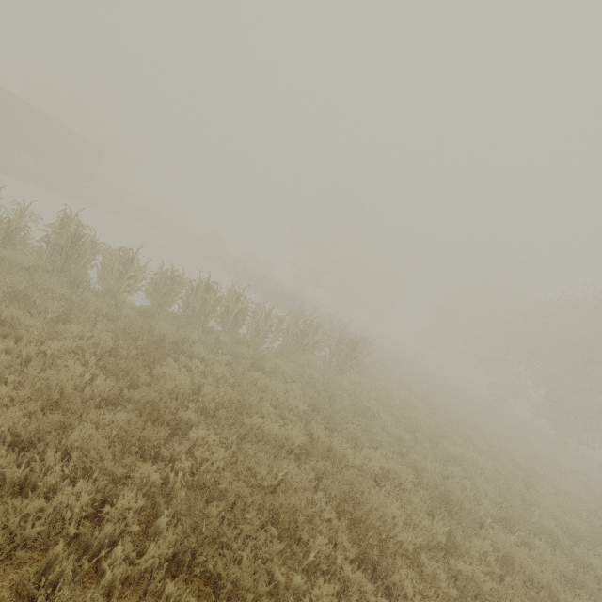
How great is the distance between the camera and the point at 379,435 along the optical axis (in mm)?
8039

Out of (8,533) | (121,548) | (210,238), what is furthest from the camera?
(210,238)

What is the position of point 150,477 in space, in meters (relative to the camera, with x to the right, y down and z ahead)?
(-1.77, 2.07, 3.53)

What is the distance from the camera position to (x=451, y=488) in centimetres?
623

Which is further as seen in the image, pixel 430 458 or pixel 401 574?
pixel 430 458

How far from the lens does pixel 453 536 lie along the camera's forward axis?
5.25 metres

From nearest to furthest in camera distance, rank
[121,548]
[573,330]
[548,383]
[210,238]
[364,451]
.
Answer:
1. [121,548]
2. [364,451]
3. [548,383]
4. [573,330]
5. [210,238]

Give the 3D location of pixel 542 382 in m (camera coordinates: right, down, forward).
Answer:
(18.75, 6.32, 23.39)

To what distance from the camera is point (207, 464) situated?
3.95m

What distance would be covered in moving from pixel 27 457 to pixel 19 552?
0.99 meters

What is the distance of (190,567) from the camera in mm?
3043

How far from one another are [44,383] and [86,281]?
528cm

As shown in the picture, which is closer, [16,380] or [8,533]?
[8,533]

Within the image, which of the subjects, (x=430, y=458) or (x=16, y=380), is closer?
(x=16, y=380)

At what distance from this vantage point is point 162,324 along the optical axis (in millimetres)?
7652

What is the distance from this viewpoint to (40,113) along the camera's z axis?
24.6 metres

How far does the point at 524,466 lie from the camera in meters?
11.2

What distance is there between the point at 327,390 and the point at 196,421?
4.82 metres

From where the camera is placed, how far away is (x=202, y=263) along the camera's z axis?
96.2ft

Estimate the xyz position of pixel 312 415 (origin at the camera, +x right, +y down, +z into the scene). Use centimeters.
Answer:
(29, 283, 745)
